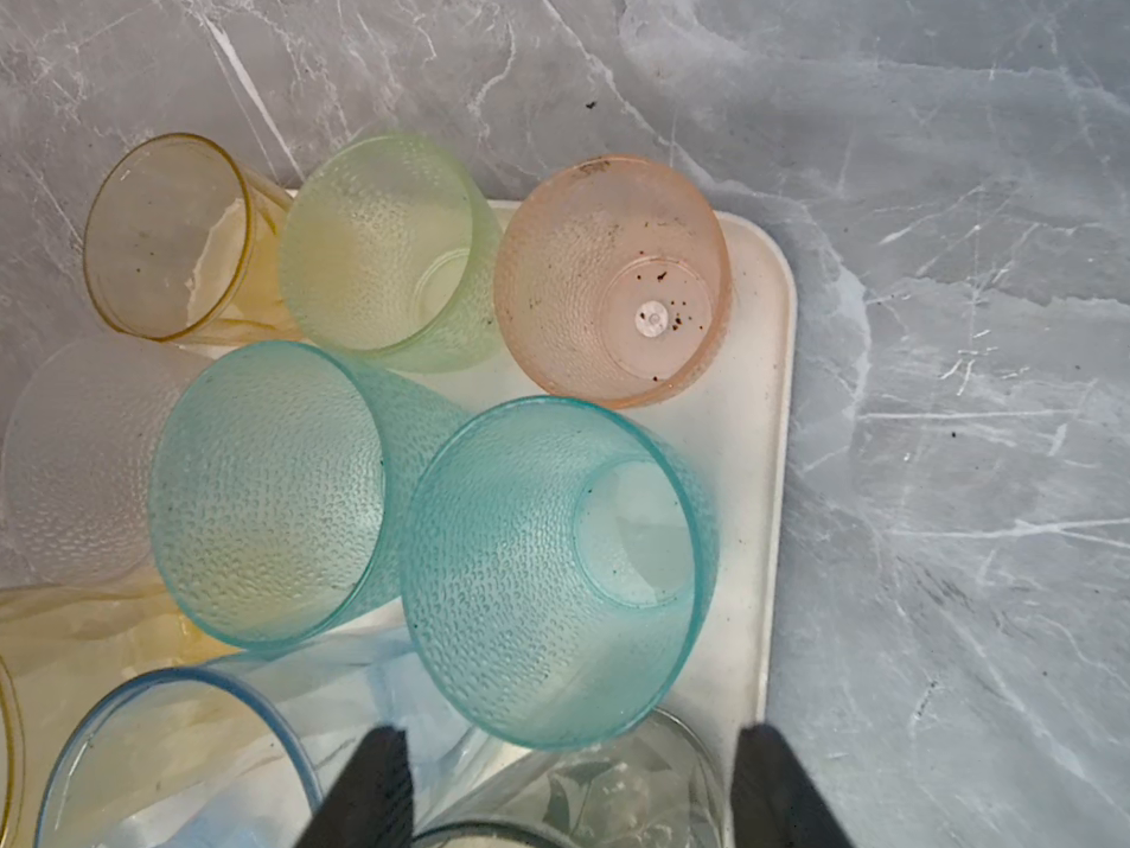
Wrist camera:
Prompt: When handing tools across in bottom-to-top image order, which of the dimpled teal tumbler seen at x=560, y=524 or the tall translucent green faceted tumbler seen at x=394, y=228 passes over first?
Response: the dimpled teal tumbler

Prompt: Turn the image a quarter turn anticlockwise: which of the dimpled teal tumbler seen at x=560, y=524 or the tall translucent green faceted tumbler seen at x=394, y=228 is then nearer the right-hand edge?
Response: the dimpled teal tumbler

